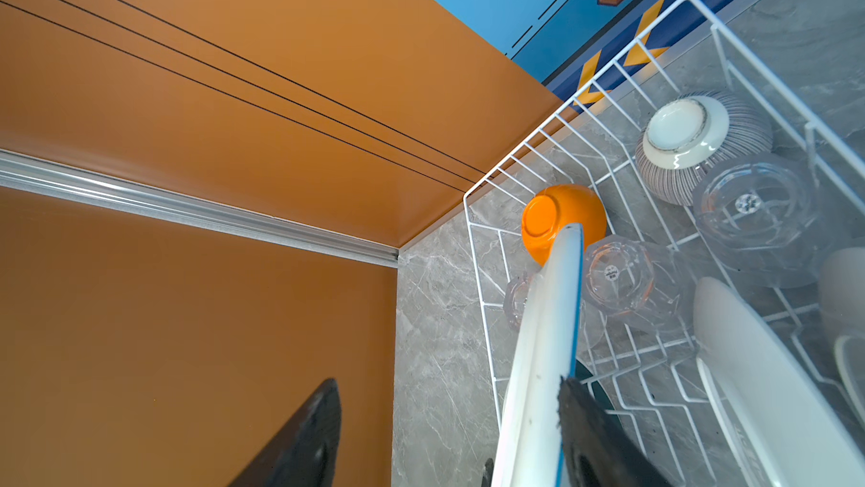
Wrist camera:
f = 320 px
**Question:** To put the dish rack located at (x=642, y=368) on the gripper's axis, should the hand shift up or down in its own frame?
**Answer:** Shift down.

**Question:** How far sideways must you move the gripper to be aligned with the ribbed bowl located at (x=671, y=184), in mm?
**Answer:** Close to 223 millimeters to the right.

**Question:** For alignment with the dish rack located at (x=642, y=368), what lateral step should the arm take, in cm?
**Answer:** Best guess: 21.0 centimeters to the right.

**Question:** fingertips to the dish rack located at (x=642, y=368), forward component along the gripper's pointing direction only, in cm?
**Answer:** 17.1 centimeters from the fingertips.

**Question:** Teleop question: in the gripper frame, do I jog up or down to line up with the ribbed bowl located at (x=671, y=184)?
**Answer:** Move down.

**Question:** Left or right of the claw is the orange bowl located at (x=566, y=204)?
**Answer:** Going by the photo, right.

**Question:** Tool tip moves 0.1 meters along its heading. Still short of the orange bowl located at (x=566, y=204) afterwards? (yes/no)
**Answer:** yes

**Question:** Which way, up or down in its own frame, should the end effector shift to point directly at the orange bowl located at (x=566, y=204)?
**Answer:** Shift down.

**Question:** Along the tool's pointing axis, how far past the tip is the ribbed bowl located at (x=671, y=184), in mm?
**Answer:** Estimated 229 millimeters.

